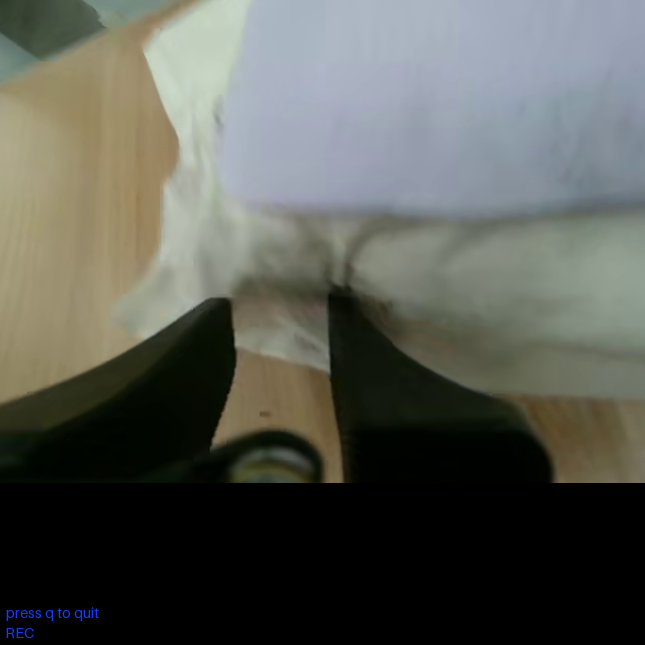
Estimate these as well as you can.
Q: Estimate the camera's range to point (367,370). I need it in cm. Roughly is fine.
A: 8 cm.
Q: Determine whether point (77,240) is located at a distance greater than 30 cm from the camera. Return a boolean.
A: false
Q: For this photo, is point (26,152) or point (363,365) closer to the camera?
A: Going with point (363,365).
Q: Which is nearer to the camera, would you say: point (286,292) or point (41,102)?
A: Point (286,292) is closer to the camera.
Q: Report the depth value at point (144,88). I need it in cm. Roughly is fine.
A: About 20 cm from the camera.
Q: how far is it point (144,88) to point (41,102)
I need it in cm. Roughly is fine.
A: Straight line: 7 cm.
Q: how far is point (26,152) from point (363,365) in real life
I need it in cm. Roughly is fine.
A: Approximately 23 cm.
